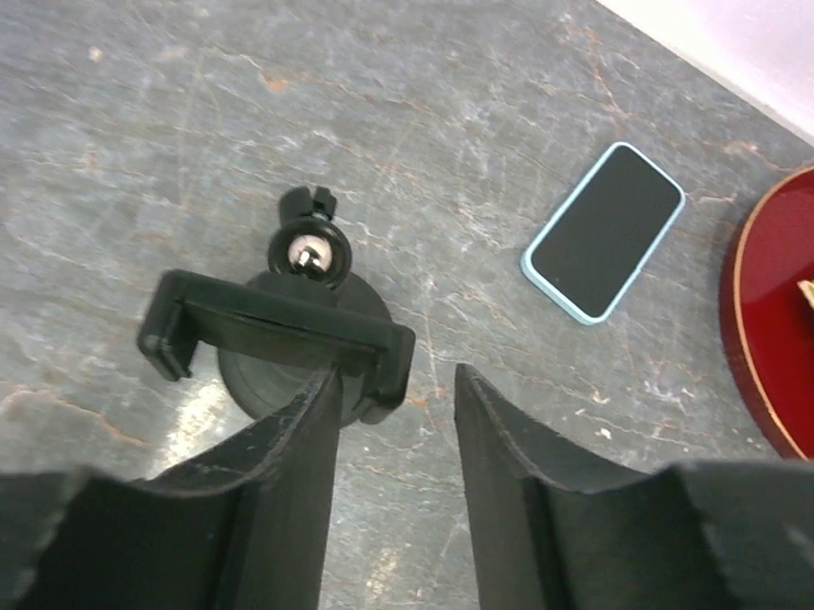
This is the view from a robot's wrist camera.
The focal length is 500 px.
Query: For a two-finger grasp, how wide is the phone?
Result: Around 76mm
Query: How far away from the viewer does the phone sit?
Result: Around 375mm
